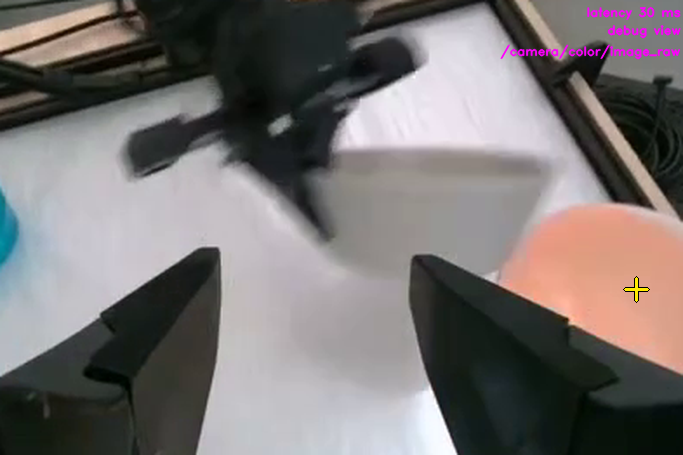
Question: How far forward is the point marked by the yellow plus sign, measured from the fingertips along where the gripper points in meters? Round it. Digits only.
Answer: 0.28

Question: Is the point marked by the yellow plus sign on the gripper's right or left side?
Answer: right

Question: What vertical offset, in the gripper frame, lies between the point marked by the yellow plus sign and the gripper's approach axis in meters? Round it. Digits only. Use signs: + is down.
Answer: +0.18

